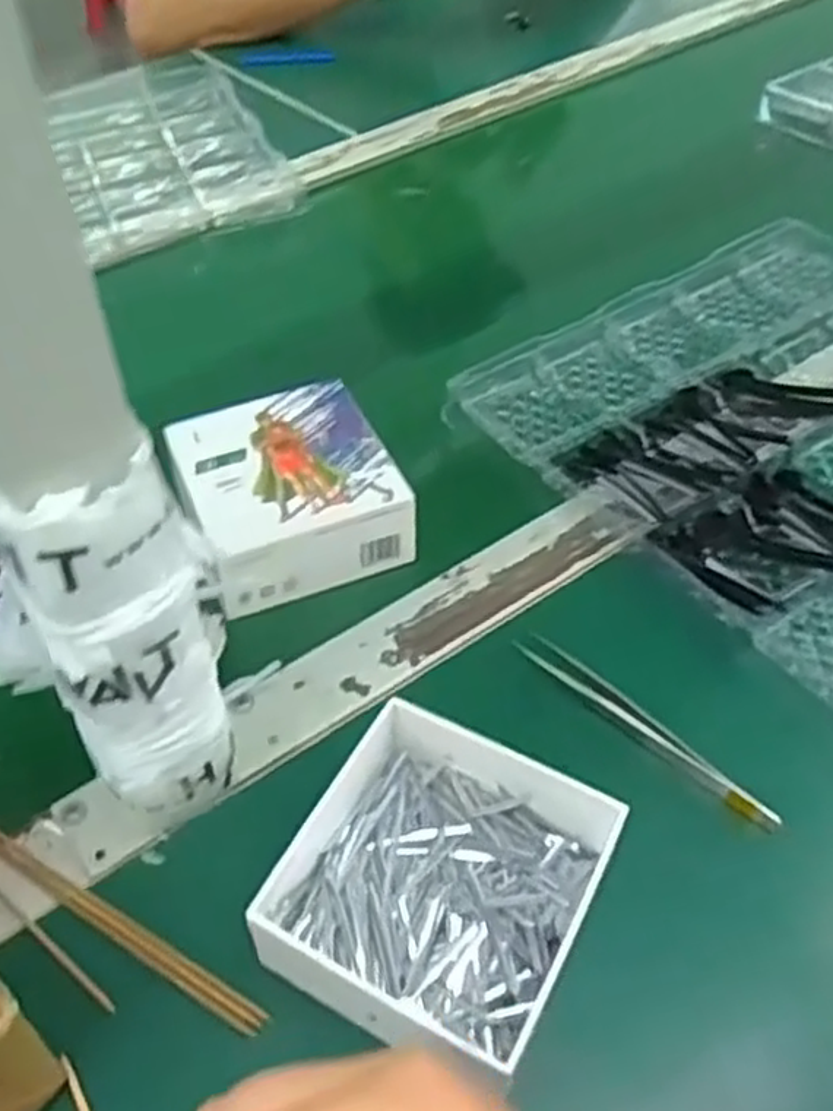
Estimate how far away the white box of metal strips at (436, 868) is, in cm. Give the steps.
Edge pixels: (497, 742), (364, 1030)
Real span across the view ≈ 11.5 cm
Apparent span = √((497 − 364)² + (1030 − 742)²) = 317 px
Focal length ≈ 950 px
Depth = focal length × real span / apparent span = 950 × 11.5 / 317 = 34.5 cm
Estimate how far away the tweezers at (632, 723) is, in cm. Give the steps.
Edge pixels: (529, 642), (780, 826)
Real span across the view ≈ 13.4 cm
Apparent span = √((780 − 529)² + (826 − 642)²) = 311 px
Depth = focal length × real span / apparent span = 950 × 13.4 / 311 = 40.9 cm
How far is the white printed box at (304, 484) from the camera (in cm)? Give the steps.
Edge pixels: (198, 524), (394, 459)
Real span across the view ≈ 10.9 cm
Apparent span = √((394 − 198)² + (524 − 459)²) = 206 px
Depth = focal length × real span / apparent span = 950 × 10.9 / 206 = 50.3 cm
